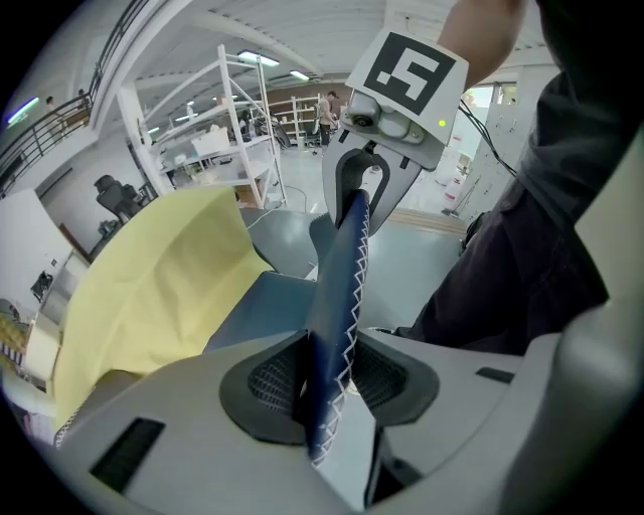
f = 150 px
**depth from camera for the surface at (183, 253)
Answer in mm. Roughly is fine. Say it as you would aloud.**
Three hundred eighteen millimetres.

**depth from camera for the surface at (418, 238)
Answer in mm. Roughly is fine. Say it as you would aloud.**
One thousand two hundred ninety millimetres.

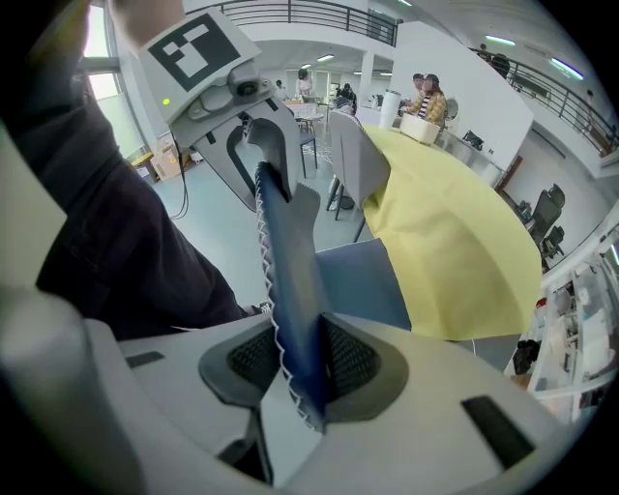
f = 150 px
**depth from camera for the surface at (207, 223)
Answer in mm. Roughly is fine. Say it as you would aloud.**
One thousand three hundred twenty-three millimetres.

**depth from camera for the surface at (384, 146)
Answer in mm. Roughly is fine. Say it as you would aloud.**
Four hundred seventy-two millimetres.

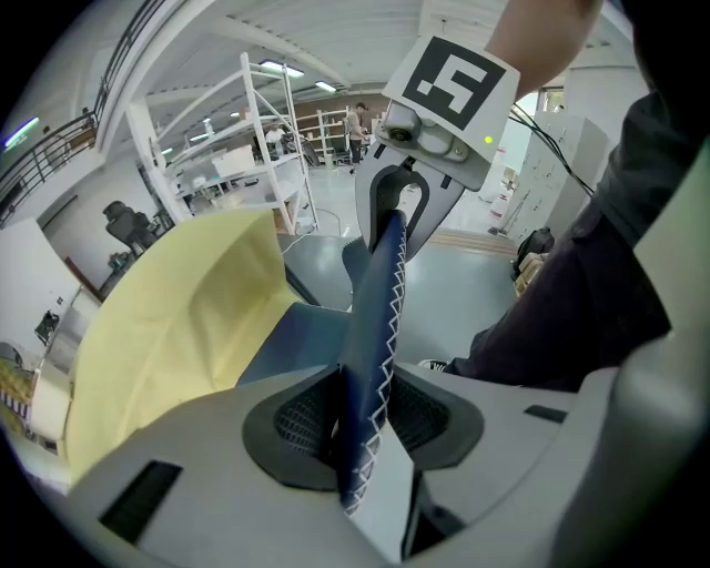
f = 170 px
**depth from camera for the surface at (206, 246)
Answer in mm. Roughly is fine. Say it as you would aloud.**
Three hundred forty-seven millimetres.

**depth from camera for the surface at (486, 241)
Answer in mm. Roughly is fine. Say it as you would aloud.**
One thousand seven hundred sixty-nine millimetres.

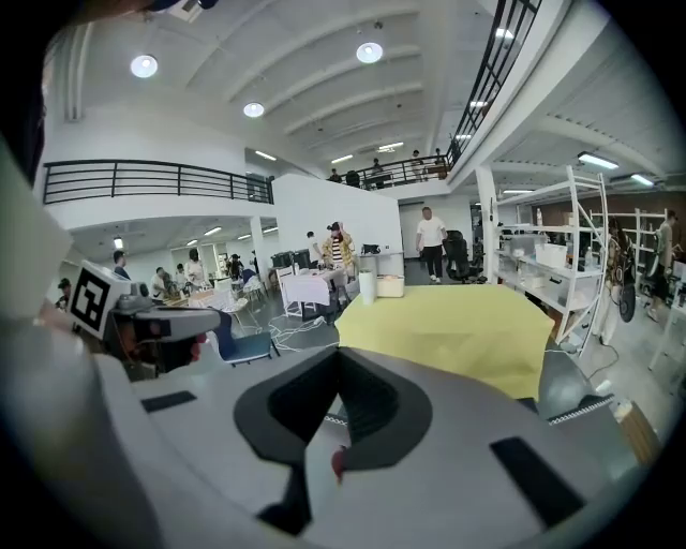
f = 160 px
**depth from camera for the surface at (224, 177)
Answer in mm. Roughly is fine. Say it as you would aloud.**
Three thousand seven hundred seventy-seven millimetres.

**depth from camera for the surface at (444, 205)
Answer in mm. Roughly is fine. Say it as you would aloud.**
Five thousand four hundred fifty-nine millimetres.

